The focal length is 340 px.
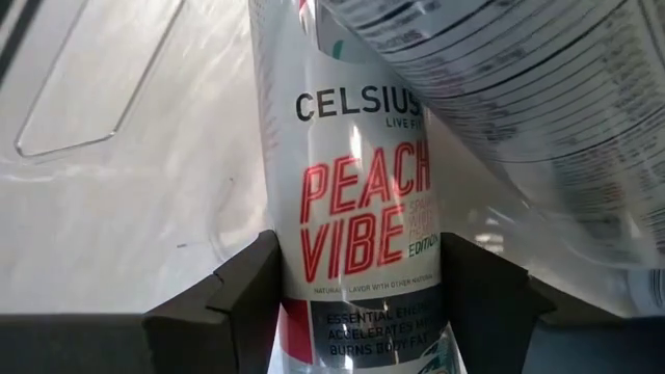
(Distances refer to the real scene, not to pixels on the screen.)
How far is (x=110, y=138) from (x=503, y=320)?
0.208 metres

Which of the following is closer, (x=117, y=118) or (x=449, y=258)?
(x=449, y=258)

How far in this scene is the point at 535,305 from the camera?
62mm

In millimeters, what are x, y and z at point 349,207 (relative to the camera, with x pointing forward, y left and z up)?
(80, -3, -4)

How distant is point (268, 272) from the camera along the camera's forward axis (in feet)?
0.267

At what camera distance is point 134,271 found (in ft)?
0.601

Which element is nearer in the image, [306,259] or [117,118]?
[306,259]

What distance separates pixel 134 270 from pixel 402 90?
17.5 centimetres

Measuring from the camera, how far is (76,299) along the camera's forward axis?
0.189 metres

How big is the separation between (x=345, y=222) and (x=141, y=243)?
15.1 centimetres

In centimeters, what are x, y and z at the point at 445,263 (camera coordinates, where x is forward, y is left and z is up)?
(9.4, -3.1, -2.0)

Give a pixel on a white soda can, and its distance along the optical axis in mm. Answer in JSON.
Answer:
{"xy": [357, 208], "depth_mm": 80}

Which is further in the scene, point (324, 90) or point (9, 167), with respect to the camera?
point (9, 167)

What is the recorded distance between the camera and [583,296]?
0.143m

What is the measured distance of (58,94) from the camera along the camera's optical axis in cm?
19.5

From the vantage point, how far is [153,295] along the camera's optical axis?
0.181 metres

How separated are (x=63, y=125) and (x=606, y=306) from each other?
0.957 feet

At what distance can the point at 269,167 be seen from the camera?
9.3 centimetres
